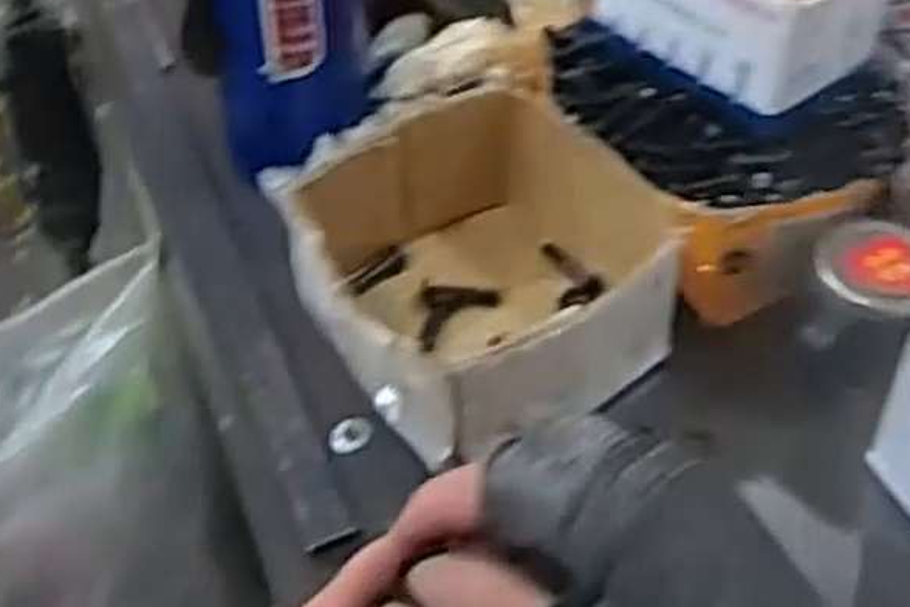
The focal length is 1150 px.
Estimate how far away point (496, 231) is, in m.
0.483
